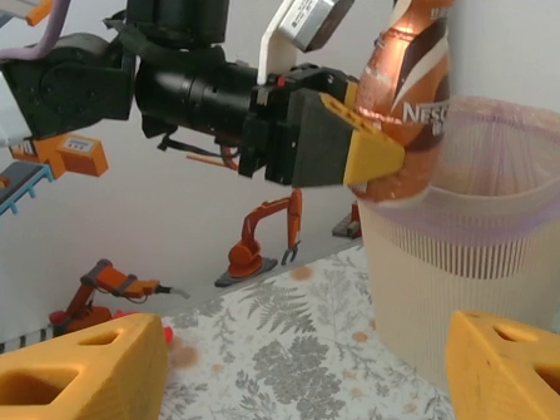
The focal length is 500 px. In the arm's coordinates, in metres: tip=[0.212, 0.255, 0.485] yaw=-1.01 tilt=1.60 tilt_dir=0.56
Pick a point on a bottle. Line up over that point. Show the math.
Bottle: pixel (409, 83)
Going straight down, the gripper lands: below the image
Gap right in the image ≈ 0.060 m
Gap up in the image ≈ 0.218 m
Image right, in the arm's axes = (cos(yaw), sin(yaw)) = (cos(-1.01), sin(-1.01)) = (0.532, -0.847)
Image up, in the arm's axes = (-sin(yaw), cos(yaw)) = (0.847, 0.532)
Move = gap right × image right + gap up × image up = 0.060 × (0.532, -0.847) + 0.218 × (0.847, 0.532) = (0.217, 0.065) m
Target = tip + move = (0.212, 0.255) + (0.217, 0.065) = (0.429, 0.320) m
Length of the move = √(0.217² + 0.065²) = 0.227 m
Lined up already (within 0.02 m)? 0.227 ≥ 0.02, so no
